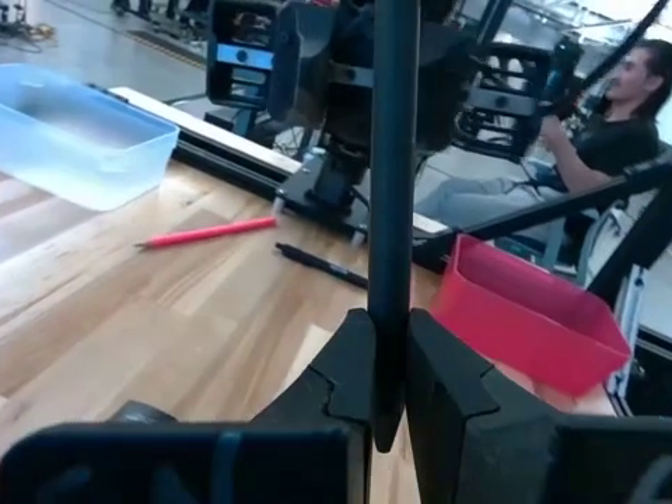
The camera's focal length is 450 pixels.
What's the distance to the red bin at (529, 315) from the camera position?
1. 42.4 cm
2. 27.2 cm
1.
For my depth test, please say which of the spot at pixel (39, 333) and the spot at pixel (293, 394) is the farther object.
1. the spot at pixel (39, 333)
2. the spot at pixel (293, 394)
1.
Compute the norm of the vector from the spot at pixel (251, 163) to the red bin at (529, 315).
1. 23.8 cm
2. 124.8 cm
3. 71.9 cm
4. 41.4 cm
4.
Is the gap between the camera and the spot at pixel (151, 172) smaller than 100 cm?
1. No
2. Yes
2.
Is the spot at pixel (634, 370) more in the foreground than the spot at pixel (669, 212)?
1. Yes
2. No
2.
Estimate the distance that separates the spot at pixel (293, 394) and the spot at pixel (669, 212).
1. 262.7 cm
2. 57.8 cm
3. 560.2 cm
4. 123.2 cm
2.
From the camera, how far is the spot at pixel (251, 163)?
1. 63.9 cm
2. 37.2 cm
1.
